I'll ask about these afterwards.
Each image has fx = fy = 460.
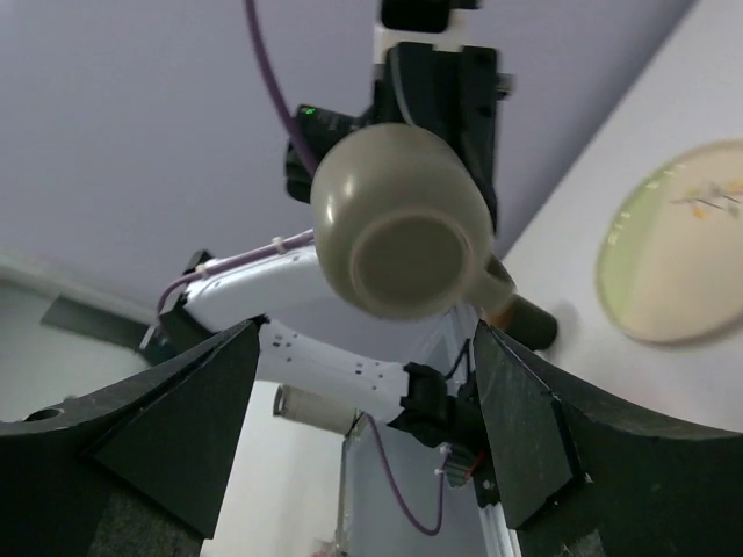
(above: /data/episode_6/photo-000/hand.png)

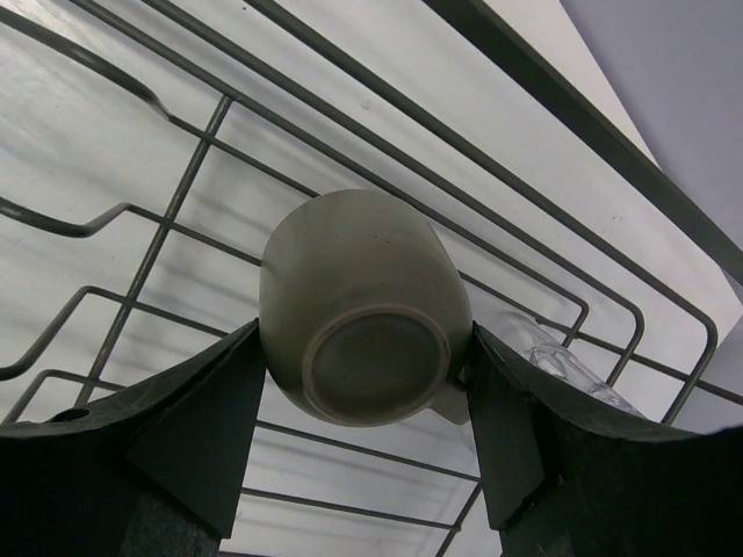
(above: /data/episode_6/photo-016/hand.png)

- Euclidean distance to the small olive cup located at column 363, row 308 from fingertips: 37 millimetres.
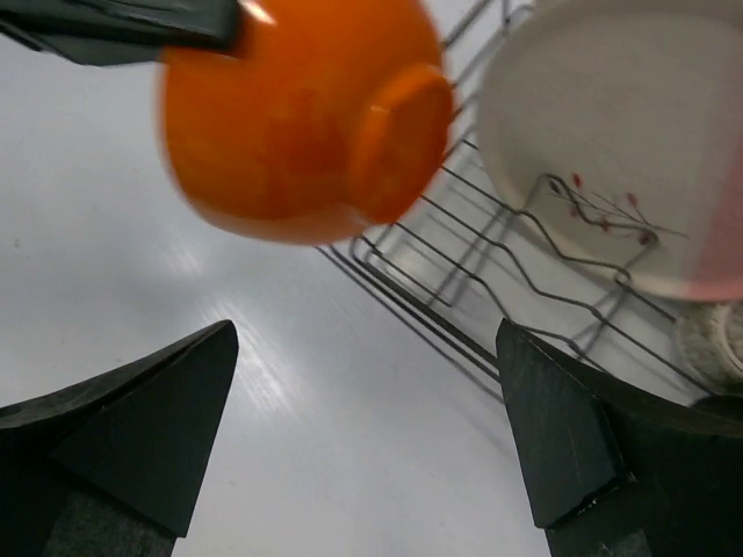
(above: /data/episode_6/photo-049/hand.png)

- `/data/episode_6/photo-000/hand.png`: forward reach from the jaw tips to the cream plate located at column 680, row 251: 227 millimetres.
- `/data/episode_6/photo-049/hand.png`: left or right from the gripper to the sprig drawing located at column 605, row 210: Right.
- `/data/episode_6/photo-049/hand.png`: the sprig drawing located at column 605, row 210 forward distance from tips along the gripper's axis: 142 millimetres.
